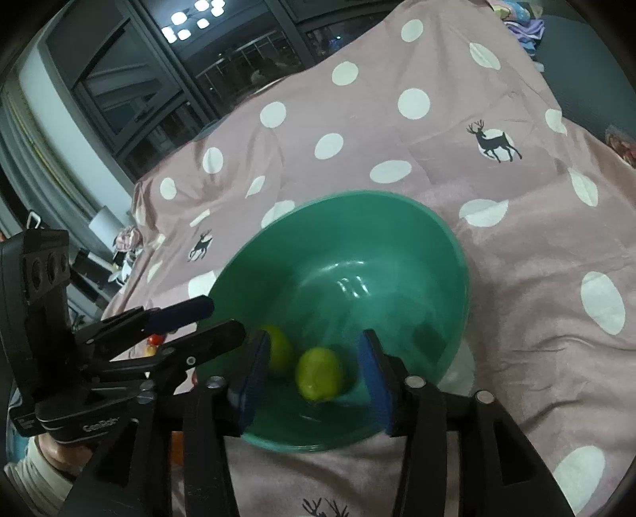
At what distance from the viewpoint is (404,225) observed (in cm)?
19.1

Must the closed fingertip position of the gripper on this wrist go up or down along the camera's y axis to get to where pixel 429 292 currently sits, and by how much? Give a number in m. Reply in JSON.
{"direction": "up", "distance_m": 0.020}

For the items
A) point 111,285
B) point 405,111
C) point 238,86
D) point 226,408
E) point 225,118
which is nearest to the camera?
point 226,408

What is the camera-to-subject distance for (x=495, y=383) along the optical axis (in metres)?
0.127

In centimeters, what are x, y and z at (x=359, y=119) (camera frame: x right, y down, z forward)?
(9.2, -31.9, 43.7)

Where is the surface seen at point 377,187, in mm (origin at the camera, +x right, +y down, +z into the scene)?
(90, -122, 335)

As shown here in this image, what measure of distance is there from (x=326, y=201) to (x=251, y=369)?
0.177 metres

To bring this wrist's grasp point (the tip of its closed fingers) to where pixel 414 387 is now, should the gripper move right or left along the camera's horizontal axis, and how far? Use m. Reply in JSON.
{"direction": "right", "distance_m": 0.033}

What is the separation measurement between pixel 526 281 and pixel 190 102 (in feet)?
4.604

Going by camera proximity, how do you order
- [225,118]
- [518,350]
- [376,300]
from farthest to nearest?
[225,118]
[376,300]
[518,350]

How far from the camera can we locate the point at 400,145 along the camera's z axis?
38.5 cm

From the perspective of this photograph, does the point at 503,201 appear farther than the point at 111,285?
No

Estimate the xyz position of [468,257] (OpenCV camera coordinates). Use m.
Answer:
(0.147, -0.014, 0.203)

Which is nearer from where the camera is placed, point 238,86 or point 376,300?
point 376,300

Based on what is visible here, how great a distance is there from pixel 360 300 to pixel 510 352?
145 mm

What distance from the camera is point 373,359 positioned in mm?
94

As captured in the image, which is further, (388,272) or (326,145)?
(326,145)

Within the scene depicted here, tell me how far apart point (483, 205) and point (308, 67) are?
1124 millimetres

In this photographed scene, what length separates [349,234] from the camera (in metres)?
0.239

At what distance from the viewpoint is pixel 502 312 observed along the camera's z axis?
157 mm

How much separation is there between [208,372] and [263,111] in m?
0.587

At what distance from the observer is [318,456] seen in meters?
0.142

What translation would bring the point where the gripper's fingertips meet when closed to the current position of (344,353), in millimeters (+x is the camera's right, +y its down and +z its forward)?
(23, 33, 71)

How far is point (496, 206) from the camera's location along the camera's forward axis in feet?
0.680

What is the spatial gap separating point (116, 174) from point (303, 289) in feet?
5.050

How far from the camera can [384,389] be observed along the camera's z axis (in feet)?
0.252

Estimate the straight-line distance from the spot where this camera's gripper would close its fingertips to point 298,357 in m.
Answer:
0.096
